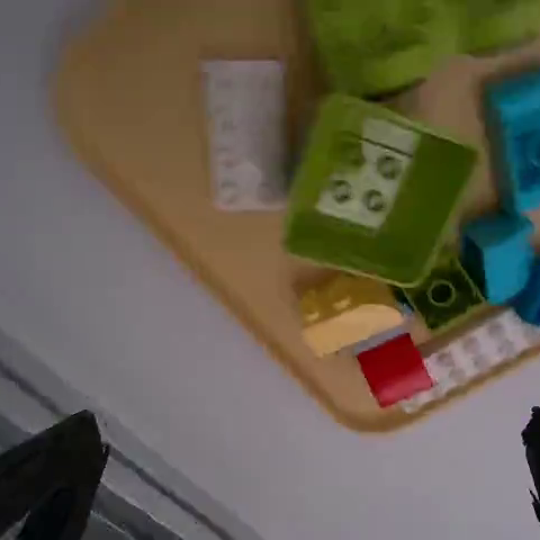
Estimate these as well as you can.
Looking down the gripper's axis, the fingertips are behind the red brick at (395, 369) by 122 millimetres.
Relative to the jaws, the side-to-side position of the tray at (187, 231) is 63 millimetres to the left.
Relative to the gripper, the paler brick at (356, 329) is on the right.
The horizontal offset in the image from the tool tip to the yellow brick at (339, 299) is 11 millimetres to the right.
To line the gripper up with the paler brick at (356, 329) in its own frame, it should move 20 millimetres to the right and 47 millimetres down.
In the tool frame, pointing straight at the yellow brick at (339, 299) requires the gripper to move down.
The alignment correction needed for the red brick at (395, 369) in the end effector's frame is 43 millimetres to the right and 79 millimetres down.
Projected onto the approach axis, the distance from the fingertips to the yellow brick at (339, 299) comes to 118 millimetres.
